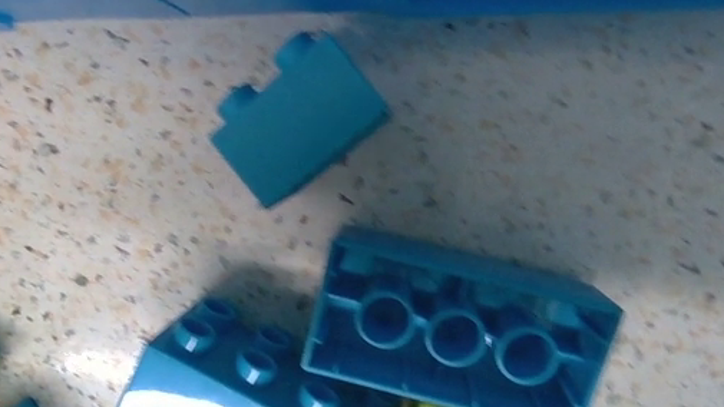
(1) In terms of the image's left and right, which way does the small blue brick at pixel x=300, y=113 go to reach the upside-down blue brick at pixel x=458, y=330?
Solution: Right
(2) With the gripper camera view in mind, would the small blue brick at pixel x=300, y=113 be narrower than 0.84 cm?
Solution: No
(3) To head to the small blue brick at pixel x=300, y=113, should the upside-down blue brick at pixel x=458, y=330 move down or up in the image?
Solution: Up
